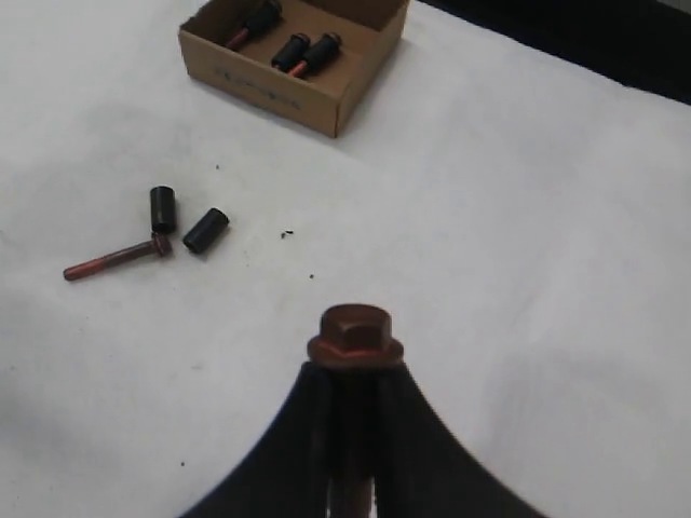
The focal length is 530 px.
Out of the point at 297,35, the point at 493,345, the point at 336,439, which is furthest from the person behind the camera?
the point at 297,35

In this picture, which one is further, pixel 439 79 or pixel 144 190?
pixel 439 79

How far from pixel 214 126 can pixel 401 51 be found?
0.635 feet

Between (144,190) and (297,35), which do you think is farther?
(297,35)

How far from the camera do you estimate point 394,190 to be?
436mm

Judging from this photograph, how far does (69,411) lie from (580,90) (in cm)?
49.6

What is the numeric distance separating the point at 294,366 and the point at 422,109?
25.6 cm

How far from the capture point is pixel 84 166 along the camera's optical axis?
1.379 feet

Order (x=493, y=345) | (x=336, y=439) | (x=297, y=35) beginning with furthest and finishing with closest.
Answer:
(x=297, y=35)
(x=493, y=345)
(x=336, y=439)

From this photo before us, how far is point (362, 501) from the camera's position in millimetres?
101

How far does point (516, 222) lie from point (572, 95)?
0.156 m

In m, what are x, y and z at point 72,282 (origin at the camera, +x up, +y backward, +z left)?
(-0.034, -0.377, 0.197)

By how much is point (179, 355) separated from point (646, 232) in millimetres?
377

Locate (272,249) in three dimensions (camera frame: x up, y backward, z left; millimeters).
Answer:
(-12, -402, 60)

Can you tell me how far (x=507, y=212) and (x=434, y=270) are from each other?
0.085 metres

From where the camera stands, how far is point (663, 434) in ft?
1.194

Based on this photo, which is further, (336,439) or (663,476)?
(663,476)

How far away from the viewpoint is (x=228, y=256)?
15.62 inches

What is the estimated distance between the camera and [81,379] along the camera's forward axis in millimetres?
348

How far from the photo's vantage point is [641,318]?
402 mm

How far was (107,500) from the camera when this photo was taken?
318mm

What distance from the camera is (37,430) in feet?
1.088

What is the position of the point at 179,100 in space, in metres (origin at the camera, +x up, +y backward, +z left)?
(0.116, -0.457, 0.148)
